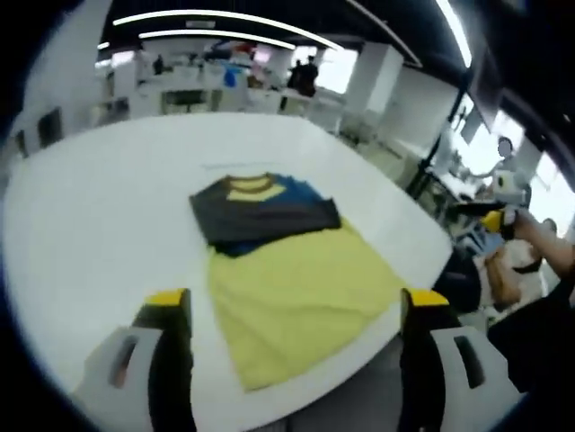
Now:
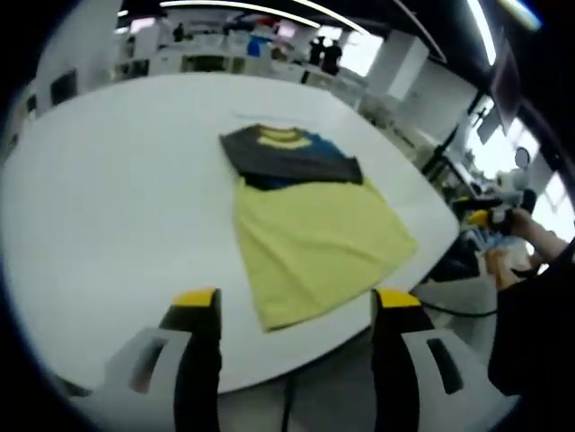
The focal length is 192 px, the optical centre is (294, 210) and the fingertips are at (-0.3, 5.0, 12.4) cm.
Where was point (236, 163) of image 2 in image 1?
[206, 230]
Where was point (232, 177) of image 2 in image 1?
[203, 245]
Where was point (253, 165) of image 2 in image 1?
[223, 230]
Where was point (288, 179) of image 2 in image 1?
[260, 239]
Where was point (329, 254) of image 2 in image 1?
[305, 316]
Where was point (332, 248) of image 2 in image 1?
[309, 310]
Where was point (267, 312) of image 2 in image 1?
[246, 376]
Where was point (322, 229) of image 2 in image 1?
[297, 290]
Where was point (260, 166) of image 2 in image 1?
[229, 231]
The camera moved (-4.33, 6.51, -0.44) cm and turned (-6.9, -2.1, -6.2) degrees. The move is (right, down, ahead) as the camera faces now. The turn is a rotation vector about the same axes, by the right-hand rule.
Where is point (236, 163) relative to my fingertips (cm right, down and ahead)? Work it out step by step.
Match in image 1: (206, 230)
Lens distortion: too large to triangulate
Estimated depth ≈ 32.7 cm
Right of the camera ≈ -10.4 cm
Down from the camera ≈ -8.5 cm
From the fingertips = (right, down, depth) − fingertips = (-10.4, -8.5, 32.7) − (-0.3, 5.0, 12.4) = (-10.1, -13.5, 20.3) cm
Between the fingers? no
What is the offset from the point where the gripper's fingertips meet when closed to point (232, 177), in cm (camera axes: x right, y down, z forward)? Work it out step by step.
Match in image 1: (203, 245)
Lens distortion: too large to triangulate
Estimated depth ≈ 32.4 cm
Right of the camera ≈ -11.1 cm
Down from the camera ≈ -5.8 cm
From the fingertips = (right, down, depth) − fingertips = (-11.1, -5.8, 32.4) − (-0.3, 5.0, 12.4) = (-10.8, -10.8, 20.0) cm
Between the fingers? no
